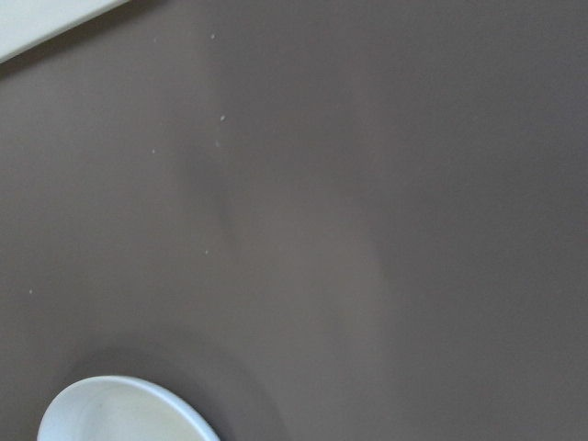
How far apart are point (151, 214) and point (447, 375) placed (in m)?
0.23

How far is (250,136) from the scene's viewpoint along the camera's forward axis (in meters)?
0.27

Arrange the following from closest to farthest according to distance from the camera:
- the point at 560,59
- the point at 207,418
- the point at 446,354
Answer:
the point at 560,59
the point at 446,354
the point at 207,418

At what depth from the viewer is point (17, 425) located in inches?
15.78

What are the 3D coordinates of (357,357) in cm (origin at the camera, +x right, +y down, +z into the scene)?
(3.9, 8.7, 26.8)

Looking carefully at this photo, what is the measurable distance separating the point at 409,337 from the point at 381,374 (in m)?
0.03

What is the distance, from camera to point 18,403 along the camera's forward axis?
15.58 inches

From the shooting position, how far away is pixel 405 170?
0.795ft

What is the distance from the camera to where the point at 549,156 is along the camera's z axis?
21.7 cm

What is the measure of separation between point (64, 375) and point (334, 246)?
27.4cm

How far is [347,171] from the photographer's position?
0.25m

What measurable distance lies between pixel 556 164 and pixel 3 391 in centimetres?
49.0

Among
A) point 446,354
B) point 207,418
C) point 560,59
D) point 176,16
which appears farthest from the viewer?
point 207,418

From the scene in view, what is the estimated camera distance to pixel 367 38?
24.0 centimetres

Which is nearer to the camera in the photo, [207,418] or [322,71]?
[322,71]

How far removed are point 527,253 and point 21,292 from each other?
395 mm

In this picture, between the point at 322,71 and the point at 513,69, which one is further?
the point at 322,71

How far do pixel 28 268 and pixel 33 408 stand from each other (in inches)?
5.29

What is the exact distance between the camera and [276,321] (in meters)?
0.28

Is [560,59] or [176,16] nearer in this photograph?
[560,59]

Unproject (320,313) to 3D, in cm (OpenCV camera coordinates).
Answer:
(1.6, 6.1, 27.3)

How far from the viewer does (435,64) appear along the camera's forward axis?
23.0cm

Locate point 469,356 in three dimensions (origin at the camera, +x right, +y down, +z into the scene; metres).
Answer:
(0.100, 0.079, 0.244)
